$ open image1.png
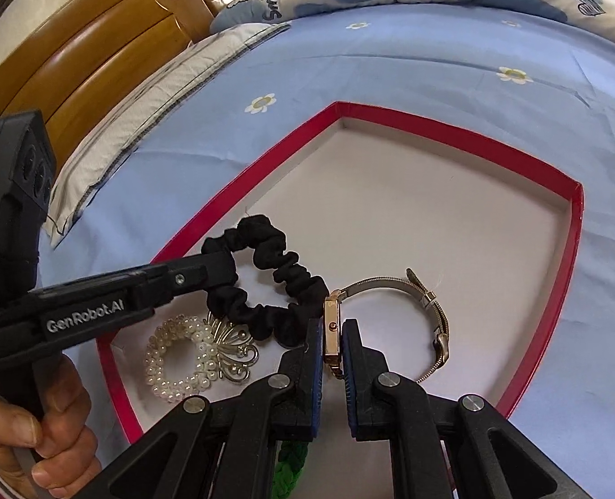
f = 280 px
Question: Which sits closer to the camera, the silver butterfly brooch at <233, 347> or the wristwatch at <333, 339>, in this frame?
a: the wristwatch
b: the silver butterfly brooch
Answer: a

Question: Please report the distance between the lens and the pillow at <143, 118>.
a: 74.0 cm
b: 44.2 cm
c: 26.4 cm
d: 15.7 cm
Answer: b

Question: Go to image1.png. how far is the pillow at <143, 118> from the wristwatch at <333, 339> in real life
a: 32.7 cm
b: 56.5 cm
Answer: b

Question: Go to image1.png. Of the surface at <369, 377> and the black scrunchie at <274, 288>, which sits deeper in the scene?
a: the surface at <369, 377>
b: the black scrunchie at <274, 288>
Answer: b

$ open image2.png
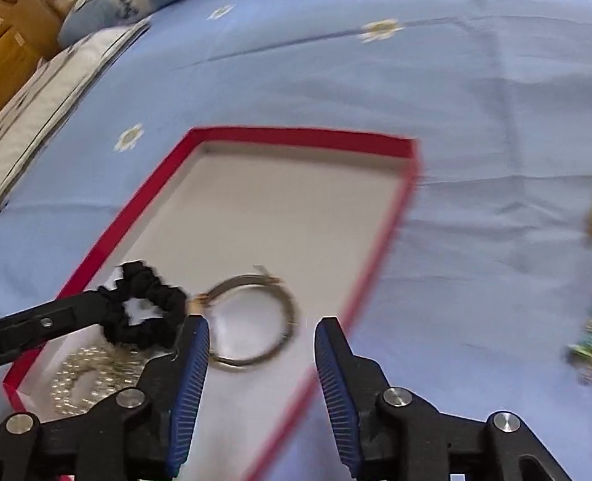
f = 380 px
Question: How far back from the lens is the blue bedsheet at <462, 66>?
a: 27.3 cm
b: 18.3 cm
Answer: a

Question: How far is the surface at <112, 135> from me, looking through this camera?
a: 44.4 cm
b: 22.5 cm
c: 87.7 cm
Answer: a

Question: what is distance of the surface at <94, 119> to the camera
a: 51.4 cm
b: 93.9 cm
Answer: a

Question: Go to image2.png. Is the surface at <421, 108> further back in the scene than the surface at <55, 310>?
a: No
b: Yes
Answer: b

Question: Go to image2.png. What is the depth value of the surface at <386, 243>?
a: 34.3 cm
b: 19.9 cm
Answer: b

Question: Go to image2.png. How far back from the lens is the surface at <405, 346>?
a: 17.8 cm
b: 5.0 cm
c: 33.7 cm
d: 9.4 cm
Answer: a

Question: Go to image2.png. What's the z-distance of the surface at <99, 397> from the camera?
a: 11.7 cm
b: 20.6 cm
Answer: b

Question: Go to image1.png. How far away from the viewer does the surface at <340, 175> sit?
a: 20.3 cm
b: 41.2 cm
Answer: a

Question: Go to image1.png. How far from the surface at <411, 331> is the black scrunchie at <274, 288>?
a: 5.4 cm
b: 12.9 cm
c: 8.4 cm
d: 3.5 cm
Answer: c

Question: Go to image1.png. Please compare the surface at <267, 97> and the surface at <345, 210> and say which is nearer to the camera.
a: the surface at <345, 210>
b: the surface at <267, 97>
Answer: a

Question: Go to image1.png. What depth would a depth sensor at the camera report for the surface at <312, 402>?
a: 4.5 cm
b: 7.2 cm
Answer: b

